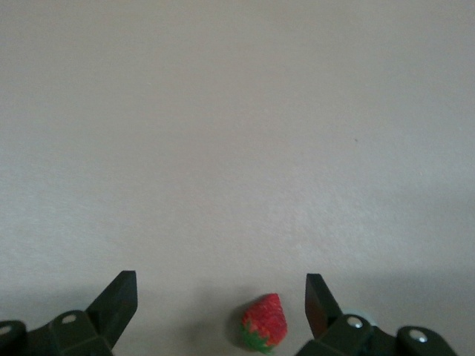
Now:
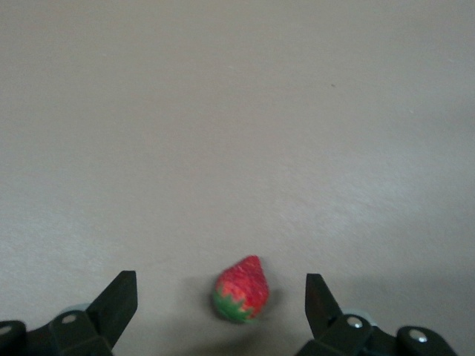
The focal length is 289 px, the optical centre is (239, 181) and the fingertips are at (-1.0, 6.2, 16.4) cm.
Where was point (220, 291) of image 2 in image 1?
[247, 327]
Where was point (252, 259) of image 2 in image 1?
[274, 297]
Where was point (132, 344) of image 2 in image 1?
out of view
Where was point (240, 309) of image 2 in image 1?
[263, 344]
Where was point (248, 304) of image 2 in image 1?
[271, 341]
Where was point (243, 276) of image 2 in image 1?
[268, 316]
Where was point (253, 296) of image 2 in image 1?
[276, 334]
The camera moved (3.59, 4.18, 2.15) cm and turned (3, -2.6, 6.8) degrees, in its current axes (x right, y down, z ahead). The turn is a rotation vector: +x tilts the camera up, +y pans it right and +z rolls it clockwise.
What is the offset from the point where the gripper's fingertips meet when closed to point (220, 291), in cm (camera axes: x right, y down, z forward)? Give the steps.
In image 1: (247, 327)
Lens distortion: small
Corrected for the turn = (247, 327) rotated by (-3, 2.6, -6.8) degrees = (279, 344)
Disparity in x = 279 - 220 = 59 px
Pixels from centre = 279 - 239 = 40 px
Depth = (focal length * move right - pixels from centre * move ahead) / disparity = (289 * 3.59 - 40 * 2.15) / 59 = (1037.51 - 86) / 59 = 951.51 / 59 = 16.1 cm
Right of the camera = (x - centre x) * depth / focal length = (220 - 239) * 16.1 / 289 = -1.1 cm
Down from the camera = (y - centre y) * depth / focal length = (291 - 181) * 16.1 / 289 = 6.1 cm
Offset = (right, down, depth) - fingertips = (-1.1, 6.1, 16.1) - (-1.0, 6.2, 16.4) = (-0.1, -0.1, -0.3) cm
Between the fingers? yes
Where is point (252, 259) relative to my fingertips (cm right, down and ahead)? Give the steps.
In image 1: (274, 297)
Lens distortion: small
Corrected for the turn = (274, 297) rotated by (-3, 2.6, -6.8) degrees = (303, 310)
Disparity in x = 303 - 252 = 51 px
Pixels from centre = 303 - 239 = 64 px
Depth = (focal length * move right - pixels from centre * move ahead) / disparity = (289 * 3.59 - 64 * 2.15) / 51 = (1037.51 - 137.6) / 51 = 899.91 / 51 = 17.6 cm
Right of the camera = (x - centre x) * depth / focal length = (252 - 239) * 17.6 / 289 = 0.8 cm
Down from the camera = (y - centre y) * depth / focal length = (259 - 181) * 17.6 / 289 = 4.8 cm
Offset = (right, down, depth) - fingertips = (0.8, 4.8, 17.6) - (-1.0, 6.2, 16.4) = (1.8, -1.4, 1.2) cm
Between the fingers? maybe
